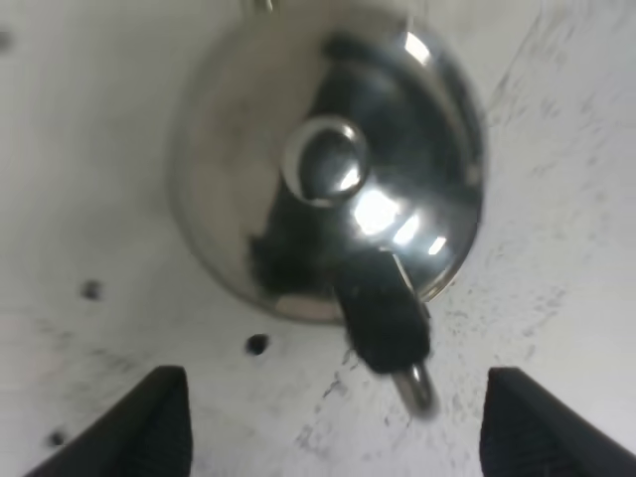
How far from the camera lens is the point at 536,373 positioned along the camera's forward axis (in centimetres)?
22.2

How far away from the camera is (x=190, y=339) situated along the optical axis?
231 mm

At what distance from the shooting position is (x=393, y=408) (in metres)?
0.225

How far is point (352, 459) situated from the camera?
0.740ft

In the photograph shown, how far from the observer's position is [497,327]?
0.224 meters

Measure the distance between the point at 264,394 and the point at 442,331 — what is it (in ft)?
0.233

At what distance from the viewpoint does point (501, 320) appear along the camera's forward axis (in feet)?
0.734

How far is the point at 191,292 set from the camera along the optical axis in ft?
0.756

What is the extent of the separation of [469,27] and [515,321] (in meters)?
0.109

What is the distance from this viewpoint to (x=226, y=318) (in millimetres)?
230

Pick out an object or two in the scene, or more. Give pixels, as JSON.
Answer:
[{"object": "handle", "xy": [390, 333]}]

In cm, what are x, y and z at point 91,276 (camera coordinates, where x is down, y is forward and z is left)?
(1.6, 23.0, 8.5)

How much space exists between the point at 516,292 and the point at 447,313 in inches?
1.02

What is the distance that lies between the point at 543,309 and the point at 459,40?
0.103 m

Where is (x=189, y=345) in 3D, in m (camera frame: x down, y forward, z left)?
(0.042, 0.230, 0.049)
